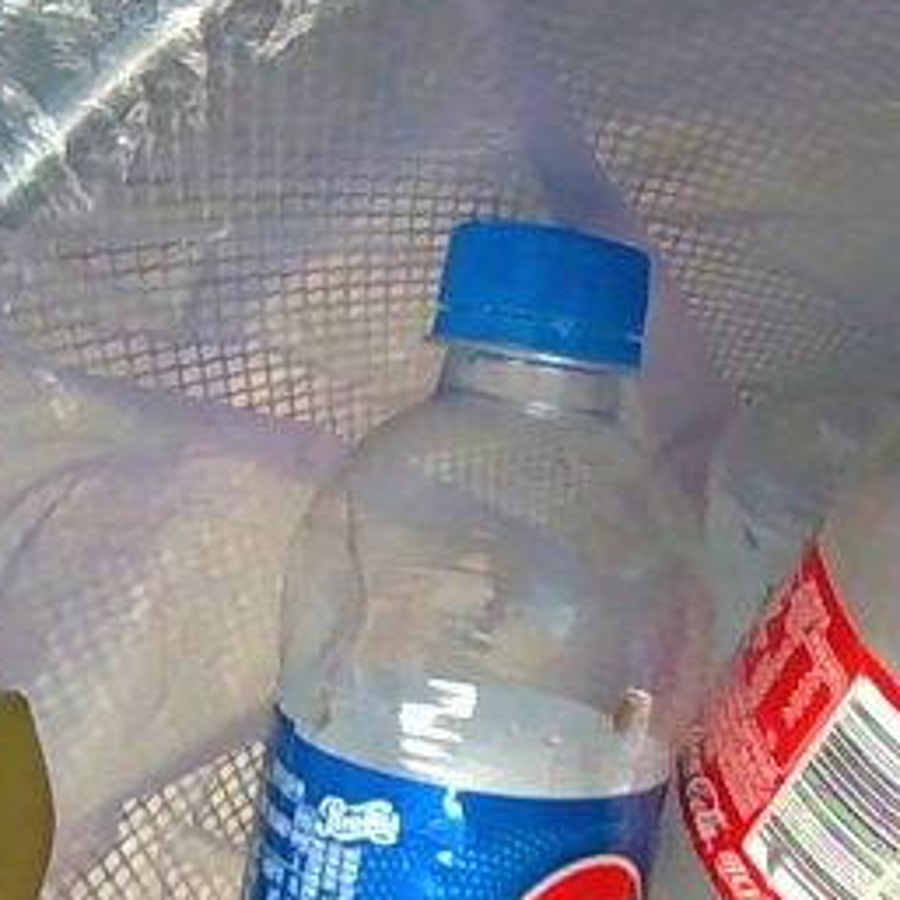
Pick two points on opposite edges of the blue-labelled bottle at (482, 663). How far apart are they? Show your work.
Actual span ≈ 5.7 cm
Opposite edges: (282, 632), (690, 697)
Span in pixels = √((690 − 282)² + (697 − 632)²) = 413 px
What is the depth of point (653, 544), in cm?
19.1
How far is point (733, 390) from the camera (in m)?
0.271
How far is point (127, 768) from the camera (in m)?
0.195
